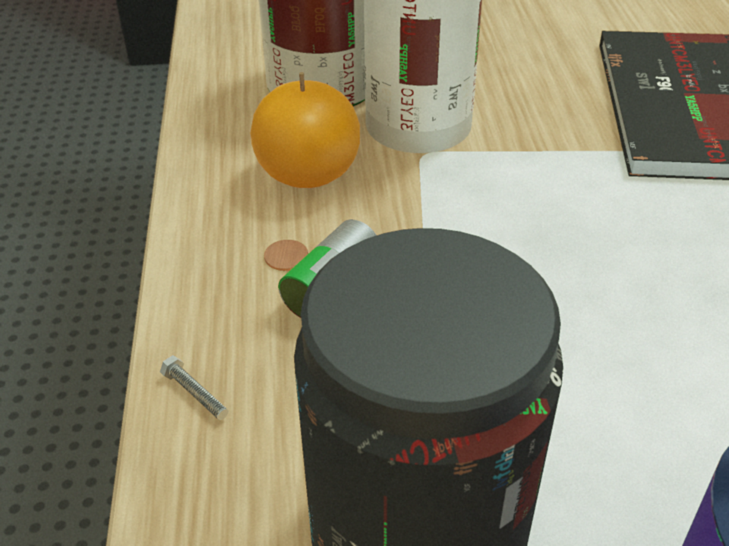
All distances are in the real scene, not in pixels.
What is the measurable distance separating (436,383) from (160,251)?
10.19 inches

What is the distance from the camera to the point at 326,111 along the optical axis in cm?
45.8

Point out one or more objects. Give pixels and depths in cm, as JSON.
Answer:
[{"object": "bolt", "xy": [192, 386], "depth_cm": 37.8}, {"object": "jar", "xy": [426, 391], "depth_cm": 22.9}]

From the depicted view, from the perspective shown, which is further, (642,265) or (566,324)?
(642,265)

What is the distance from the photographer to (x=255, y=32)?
2.061 feet

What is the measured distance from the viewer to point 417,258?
10.52 inches

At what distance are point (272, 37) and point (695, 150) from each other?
252 mm

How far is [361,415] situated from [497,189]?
277 millimetres

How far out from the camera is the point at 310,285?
0.854ft

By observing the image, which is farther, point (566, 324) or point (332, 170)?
point (332, 170)

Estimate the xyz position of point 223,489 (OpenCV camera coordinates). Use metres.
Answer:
(-0.056, 0.086, 0.348)

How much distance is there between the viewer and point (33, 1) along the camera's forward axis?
278.6cm

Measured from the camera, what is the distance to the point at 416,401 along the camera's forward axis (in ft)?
0.743

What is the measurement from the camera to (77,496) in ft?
4.732

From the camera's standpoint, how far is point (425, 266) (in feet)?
0.867

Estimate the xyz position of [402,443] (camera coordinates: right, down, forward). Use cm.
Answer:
(1.0, 4.6, 23.7)

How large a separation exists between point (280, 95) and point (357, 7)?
0.084 meters

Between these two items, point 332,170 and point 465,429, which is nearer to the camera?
point 465,429
